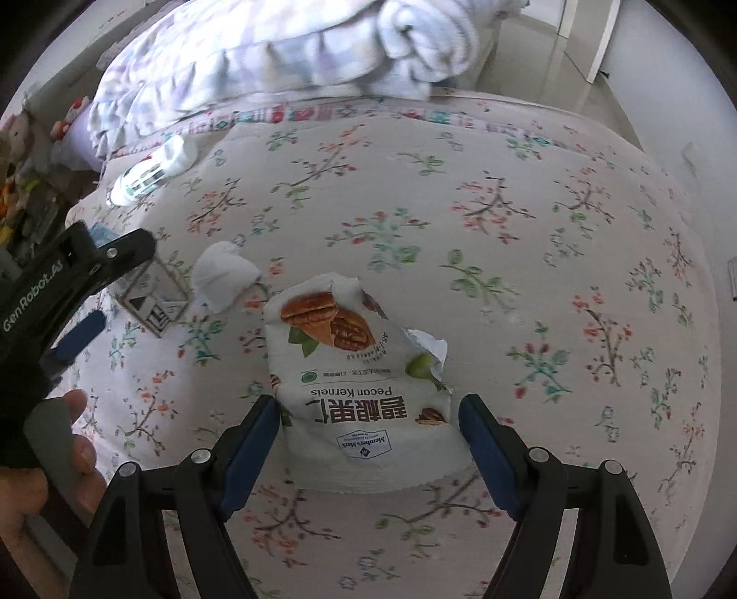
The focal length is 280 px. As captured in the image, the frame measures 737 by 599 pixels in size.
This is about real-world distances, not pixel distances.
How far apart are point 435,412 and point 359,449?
0.033m

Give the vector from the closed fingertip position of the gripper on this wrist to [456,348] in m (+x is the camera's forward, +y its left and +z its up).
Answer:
(0.006, -0.041, 0.025)

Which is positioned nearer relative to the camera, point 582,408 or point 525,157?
point 582,408

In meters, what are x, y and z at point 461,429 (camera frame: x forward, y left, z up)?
(0.104, -0.036, -0.042)

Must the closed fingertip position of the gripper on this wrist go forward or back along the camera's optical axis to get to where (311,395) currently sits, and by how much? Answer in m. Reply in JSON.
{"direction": "back", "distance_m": 0.019}

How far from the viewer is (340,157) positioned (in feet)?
0.576

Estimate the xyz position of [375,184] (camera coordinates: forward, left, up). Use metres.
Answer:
(0.165, -0.003, 0.089)

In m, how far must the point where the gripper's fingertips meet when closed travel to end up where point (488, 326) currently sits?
0.069

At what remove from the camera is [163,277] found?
0.131 metres

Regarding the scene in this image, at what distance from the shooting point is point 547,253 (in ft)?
0.473

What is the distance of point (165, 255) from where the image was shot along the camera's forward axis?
0.173 m

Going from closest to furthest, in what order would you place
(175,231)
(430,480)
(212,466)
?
1. (212,466)
2. (430,480)
3. (175,231)

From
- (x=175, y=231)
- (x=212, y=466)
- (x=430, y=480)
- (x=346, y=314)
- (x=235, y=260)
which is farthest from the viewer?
(x=175, y=231)

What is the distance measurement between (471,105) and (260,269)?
0.752 feet

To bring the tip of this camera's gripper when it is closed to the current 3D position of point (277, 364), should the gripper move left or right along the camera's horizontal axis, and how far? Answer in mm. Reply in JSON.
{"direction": "left", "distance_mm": 42}

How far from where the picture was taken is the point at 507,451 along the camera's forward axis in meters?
0.072

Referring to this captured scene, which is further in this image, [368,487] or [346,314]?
[346,314]

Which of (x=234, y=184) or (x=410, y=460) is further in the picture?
(x=234, y=184)

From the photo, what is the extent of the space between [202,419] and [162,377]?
44 millimetres

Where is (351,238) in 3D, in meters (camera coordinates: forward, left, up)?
(0.156, 0.011, 0.048)

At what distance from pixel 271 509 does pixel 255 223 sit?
174 mm

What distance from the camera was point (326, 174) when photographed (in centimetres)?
17.3

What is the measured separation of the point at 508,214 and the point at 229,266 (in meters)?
0.171

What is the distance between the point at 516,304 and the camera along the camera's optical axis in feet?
0.454

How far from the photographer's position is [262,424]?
92 mm

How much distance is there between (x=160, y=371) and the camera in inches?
5.80

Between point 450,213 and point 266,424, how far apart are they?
0.148 meters
